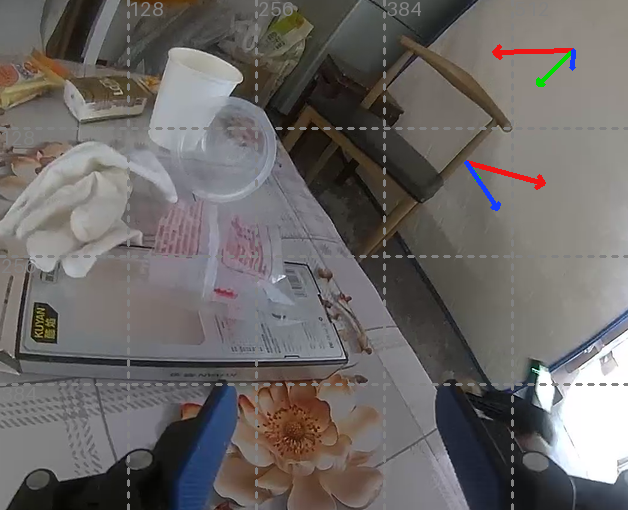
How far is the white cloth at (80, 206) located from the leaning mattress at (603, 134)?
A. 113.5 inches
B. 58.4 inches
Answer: B
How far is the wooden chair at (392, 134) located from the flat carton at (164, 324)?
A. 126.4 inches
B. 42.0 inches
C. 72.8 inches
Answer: B
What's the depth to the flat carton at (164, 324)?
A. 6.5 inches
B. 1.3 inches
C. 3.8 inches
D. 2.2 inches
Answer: A
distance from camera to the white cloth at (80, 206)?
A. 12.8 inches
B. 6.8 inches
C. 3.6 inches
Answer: B
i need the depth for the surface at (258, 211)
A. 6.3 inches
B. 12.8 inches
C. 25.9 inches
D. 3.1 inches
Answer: B
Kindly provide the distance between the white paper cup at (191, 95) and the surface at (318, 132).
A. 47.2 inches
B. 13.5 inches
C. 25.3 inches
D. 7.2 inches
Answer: A
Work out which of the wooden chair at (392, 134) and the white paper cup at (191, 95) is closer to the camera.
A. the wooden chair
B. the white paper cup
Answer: B
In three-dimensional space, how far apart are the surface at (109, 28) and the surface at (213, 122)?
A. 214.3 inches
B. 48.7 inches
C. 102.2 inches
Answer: B
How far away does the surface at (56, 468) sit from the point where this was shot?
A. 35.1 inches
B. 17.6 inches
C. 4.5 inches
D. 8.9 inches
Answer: C
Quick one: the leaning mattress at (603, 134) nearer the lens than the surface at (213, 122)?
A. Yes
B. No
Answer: B
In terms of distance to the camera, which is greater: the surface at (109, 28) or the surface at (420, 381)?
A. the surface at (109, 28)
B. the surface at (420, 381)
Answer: A
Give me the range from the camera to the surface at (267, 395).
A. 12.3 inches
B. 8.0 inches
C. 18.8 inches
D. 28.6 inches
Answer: B
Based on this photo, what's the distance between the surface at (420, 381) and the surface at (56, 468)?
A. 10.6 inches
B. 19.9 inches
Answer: A
